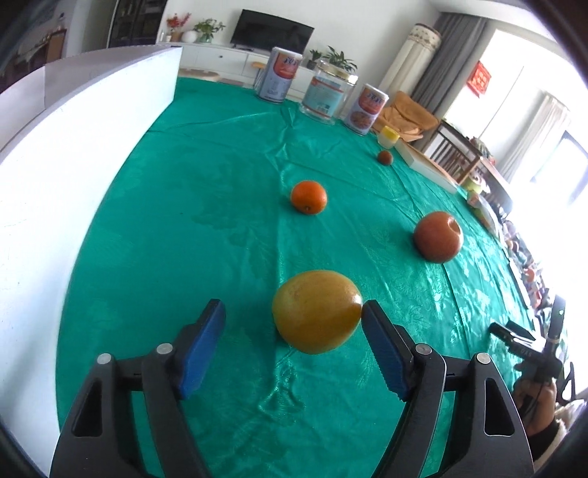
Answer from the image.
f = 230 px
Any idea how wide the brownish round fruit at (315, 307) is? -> around 0.049 m
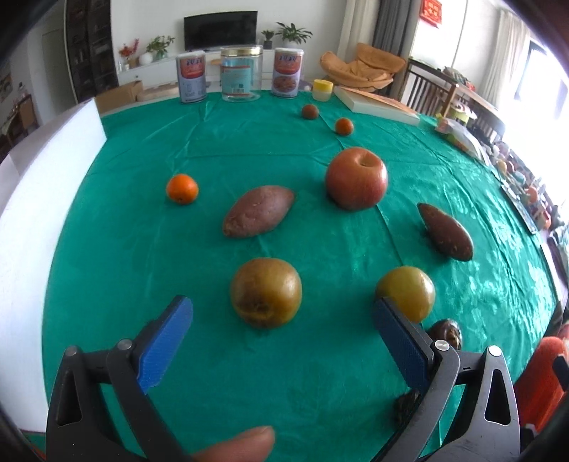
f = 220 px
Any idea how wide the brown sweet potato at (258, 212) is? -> around 0.038 m
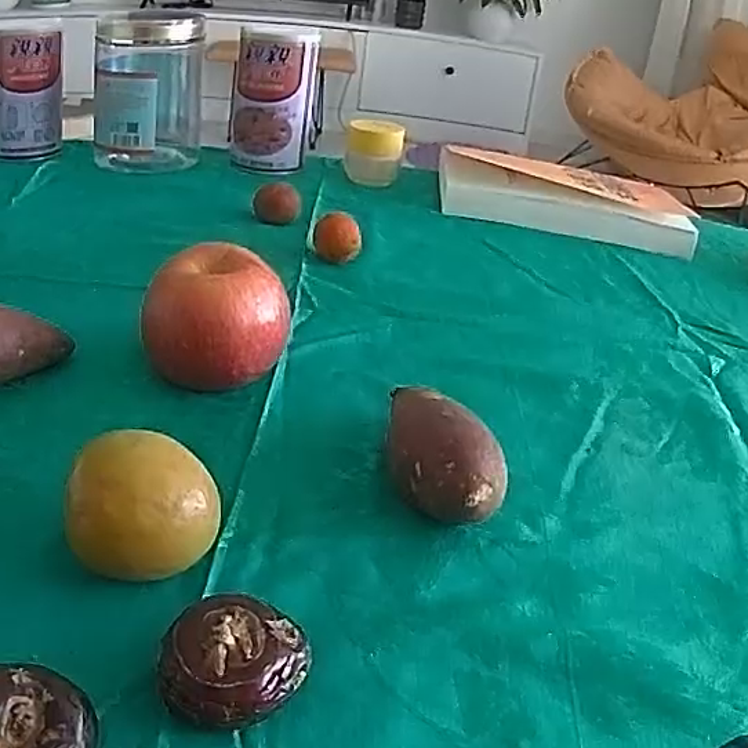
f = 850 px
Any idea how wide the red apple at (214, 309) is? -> around 0.065 m
